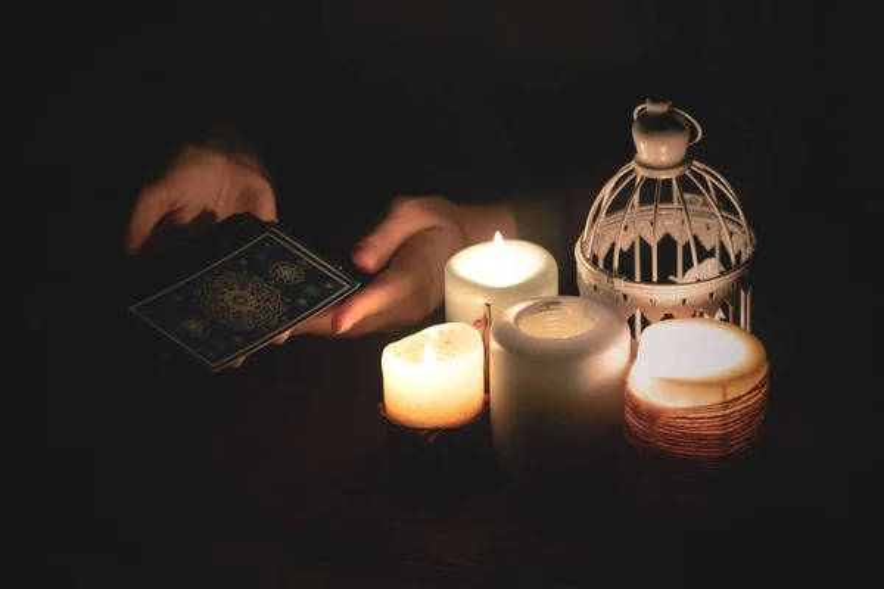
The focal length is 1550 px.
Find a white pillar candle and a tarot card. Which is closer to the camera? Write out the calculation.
White pillar candle: at (557, 383), depth: about 80.1 cm
Tarot card: at (245, 298), depth: about 91.9 cm
Comparison: 80.1 < 91.9
Answer: white pillar candle
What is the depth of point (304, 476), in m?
0.860
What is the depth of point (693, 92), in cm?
126.0
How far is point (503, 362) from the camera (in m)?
0.814
